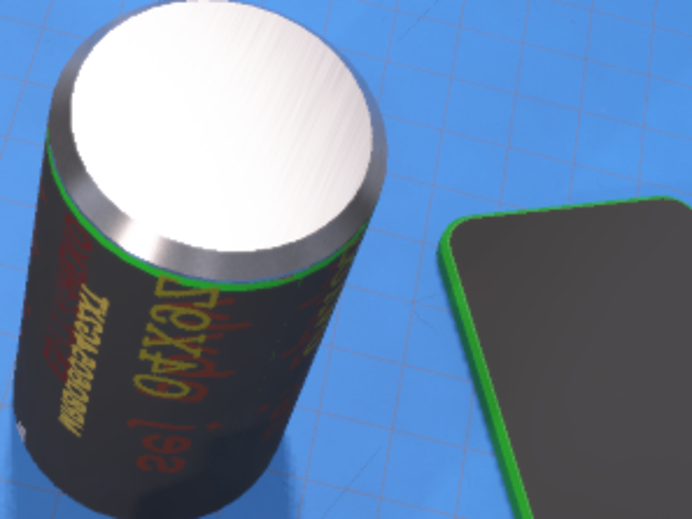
[INFO] camera-to-can at pixel (187, 252) distance: 0.352 meters.
[INFO] straight-line distance pixel (611, 101) to the can at pixel (187, 252): 0.226 meters.
[INFO] pixel (173, 406) range from camera: 0.398 meters.
[INFO] further back: pixel (215, 431) or pixel (611, 101): Pixel (611, 101).
[INFO] depth order pixel (346, 96) vs pixel (213, 492) - farther: Pixel (213, 492).
[INFO] pixel (373, 282) depth value: 0.501 meters.
